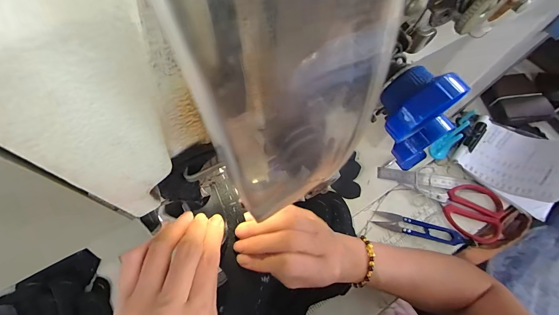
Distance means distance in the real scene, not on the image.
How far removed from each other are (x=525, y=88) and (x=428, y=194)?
347 mm

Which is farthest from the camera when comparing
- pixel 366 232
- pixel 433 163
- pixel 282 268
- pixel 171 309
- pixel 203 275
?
pixel 433 163

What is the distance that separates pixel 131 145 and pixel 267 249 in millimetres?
167

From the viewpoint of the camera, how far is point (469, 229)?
0.436 metres

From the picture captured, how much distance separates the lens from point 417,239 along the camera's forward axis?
1.419 feet

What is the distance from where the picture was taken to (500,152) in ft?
1.584

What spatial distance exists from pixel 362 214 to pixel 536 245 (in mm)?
468

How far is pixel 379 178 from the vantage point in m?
0.478

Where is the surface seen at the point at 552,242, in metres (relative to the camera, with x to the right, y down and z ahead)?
(0.563, 0.175, 0.619)

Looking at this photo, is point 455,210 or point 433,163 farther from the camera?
point 433,163

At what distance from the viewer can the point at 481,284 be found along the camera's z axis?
1.169 feet

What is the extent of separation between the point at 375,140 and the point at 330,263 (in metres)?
0.308

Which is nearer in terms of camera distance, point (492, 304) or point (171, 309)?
point (171, 309)

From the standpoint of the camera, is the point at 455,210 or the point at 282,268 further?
the point at 455,210

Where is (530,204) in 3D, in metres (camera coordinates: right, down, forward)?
(0.363, 0.068, 0.434)

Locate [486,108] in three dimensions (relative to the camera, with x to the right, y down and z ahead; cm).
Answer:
(38.9, -9.1, 56.2)

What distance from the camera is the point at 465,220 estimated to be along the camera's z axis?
44.2 centimetres

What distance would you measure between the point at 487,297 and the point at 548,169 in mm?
217

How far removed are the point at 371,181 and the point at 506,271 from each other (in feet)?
1.241

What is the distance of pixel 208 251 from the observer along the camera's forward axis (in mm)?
207

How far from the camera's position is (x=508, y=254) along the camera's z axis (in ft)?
2.020

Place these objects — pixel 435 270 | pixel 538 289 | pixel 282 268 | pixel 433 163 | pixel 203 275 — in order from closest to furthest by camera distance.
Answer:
1. pixel 203 275
2. pixel 282 268
3. pixel 435 270
4. pixel 433 163
5. pixel 538 289

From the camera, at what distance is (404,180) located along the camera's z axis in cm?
47.5
